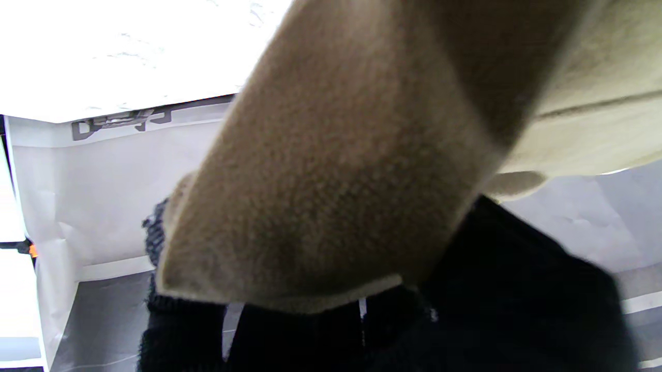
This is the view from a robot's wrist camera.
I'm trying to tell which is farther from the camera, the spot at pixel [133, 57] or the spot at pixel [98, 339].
The spot at pixel [98, 339].
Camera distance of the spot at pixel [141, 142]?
59.3 cm.
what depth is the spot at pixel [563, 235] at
62.5 cm.
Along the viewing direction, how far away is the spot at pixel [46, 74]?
36.3 cm.
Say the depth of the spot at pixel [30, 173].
53.2 cm.
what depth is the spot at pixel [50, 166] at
56.1 cm.
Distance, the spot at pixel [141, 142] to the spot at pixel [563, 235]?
94.3 cm.
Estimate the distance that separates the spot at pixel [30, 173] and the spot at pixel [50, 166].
3.5 cm.
